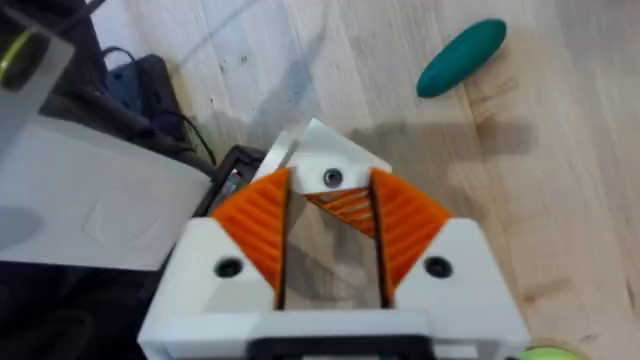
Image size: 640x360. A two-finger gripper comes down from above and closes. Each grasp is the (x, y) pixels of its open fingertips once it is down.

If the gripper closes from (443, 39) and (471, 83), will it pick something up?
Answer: Yes

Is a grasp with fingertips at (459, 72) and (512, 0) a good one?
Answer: No

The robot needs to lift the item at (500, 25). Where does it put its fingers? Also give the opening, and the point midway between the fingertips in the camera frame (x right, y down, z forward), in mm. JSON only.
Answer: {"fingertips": [[438, 39], [478, 84]], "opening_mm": 56, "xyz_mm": [124, -105, 340]}

